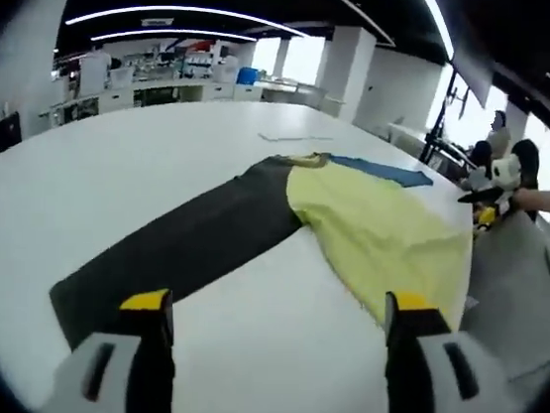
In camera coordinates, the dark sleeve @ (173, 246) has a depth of 0.7 feet.
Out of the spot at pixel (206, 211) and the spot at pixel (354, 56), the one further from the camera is the spot at pixel (354, 56).
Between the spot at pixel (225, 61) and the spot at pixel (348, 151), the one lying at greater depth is the spot at pixel (225, 61).
